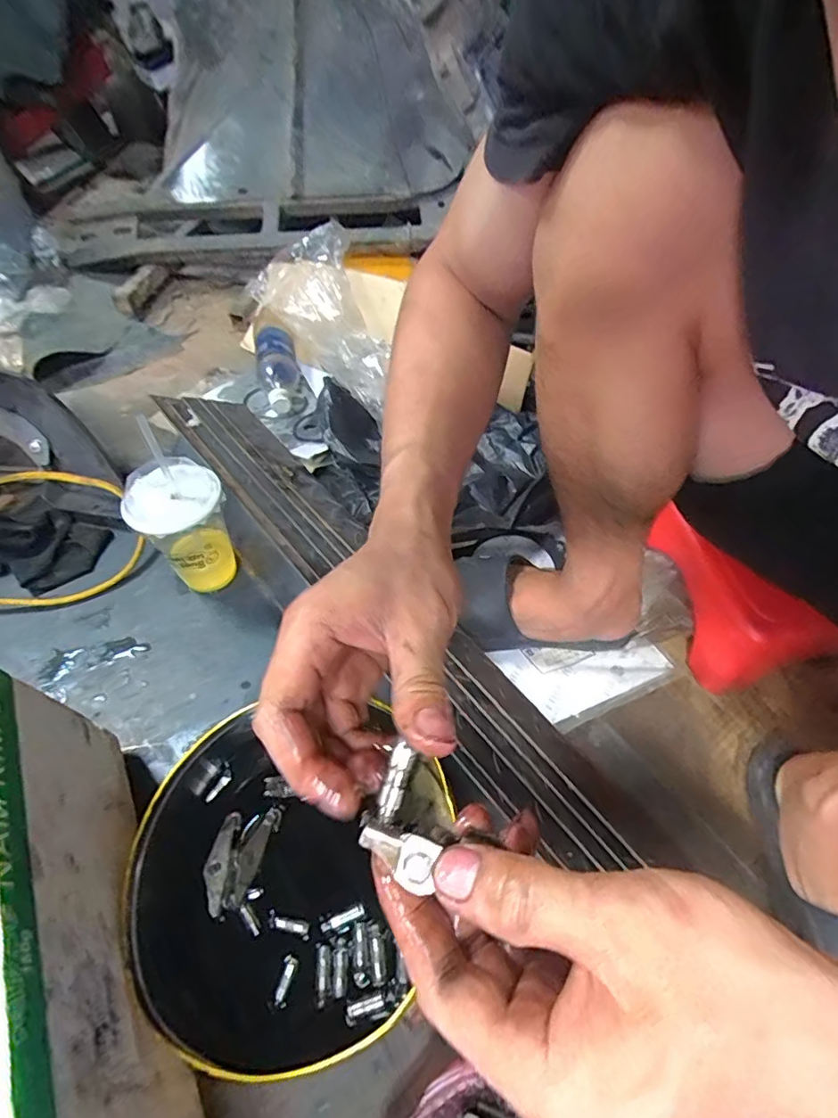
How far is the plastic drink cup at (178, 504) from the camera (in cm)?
56.3
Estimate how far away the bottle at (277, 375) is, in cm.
79.5
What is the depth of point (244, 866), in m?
0.408
